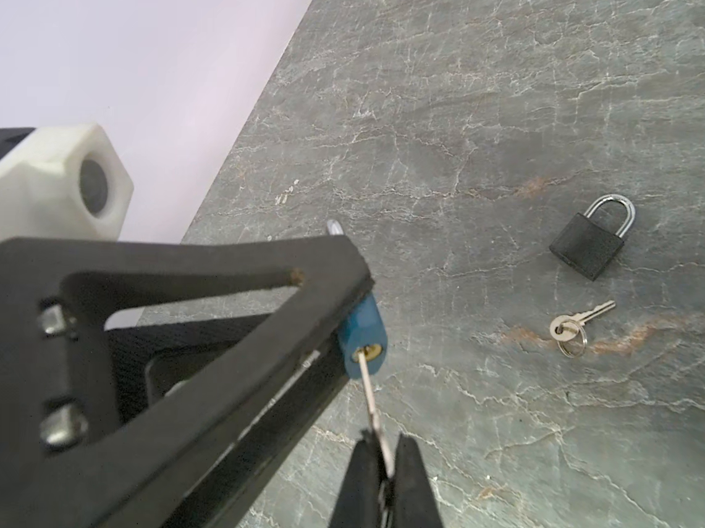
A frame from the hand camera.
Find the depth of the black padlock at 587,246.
25 cm
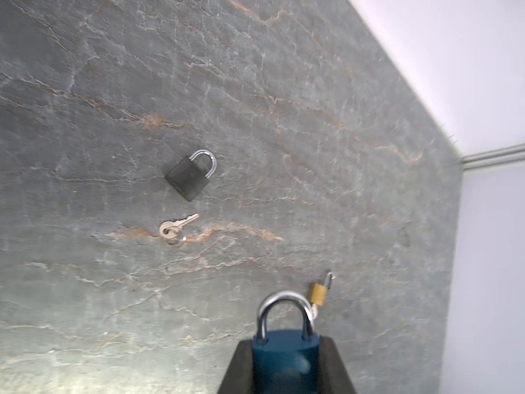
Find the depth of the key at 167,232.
24 cm
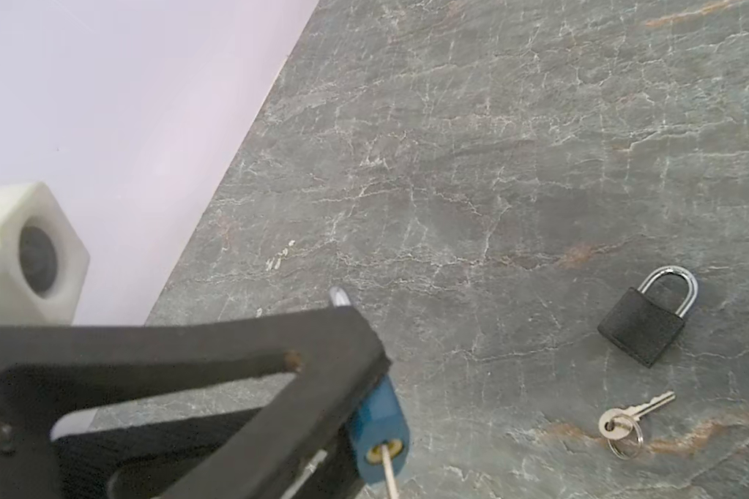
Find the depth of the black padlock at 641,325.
26 cm
